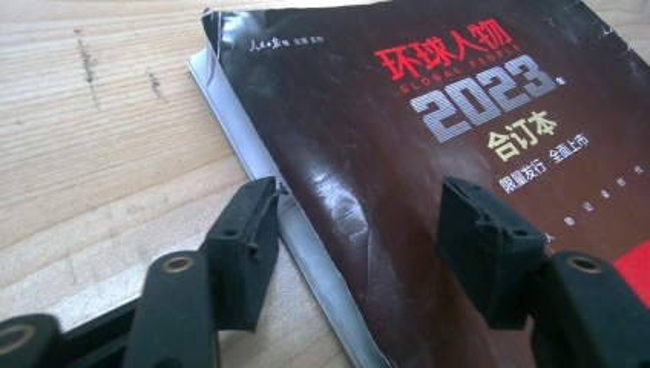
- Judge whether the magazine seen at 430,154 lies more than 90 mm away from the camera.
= Yes.
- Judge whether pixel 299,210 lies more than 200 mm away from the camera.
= No.
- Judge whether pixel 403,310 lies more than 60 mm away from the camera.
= Yes.
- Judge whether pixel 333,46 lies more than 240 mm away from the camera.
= No.
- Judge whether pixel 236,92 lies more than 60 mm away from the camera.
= Yes.
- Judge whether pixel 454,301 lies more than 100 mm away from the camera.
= No.
